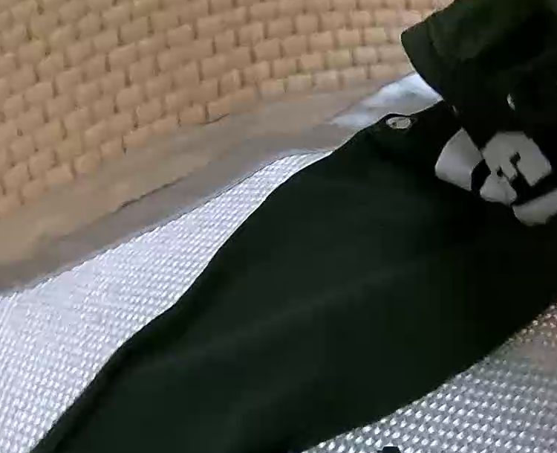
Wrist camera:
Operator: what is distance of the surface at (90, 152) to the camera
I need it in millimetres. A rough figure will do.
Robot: I'd say 292 millimetres.
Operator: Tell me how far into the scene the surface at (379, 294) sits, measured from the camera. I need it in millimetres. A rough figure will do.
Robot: Somewhere near 182 millimetres.
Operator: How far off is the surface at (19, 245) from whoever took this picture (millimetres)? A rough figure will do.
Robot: The surface at (19, 245) sits about 272 millimetres away.
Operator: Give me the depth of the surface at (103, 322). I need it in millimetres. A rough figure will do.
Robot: About 219 millimetres from the camera.
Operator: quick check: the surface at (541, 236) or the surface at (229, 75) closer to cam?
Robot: The surface at (541, 236) is the nearer one.
